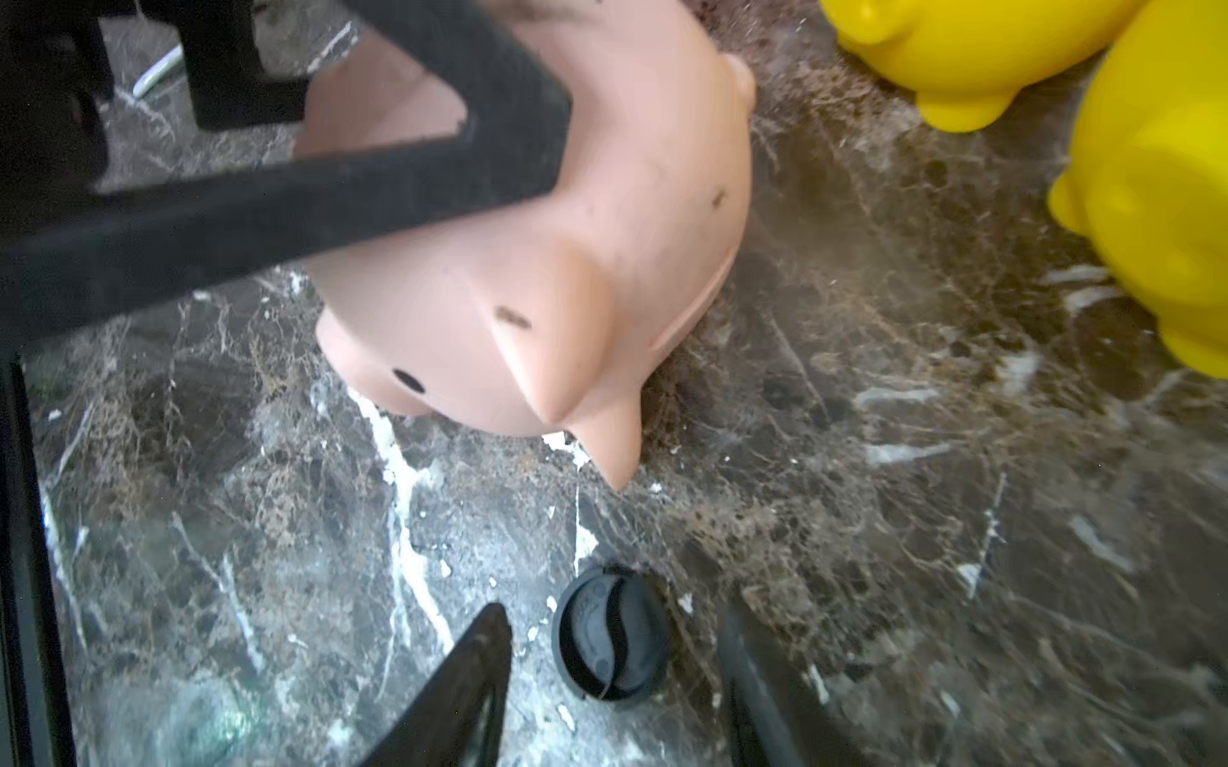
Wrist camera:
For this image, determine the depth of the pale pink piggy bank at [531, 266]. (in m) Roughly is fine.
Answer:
around 0.07 m
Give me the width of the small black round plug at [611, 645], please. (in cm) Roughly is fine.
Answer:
around 4 cm
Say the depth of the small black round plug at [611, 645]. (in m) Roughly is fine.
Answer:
around 0.13 m
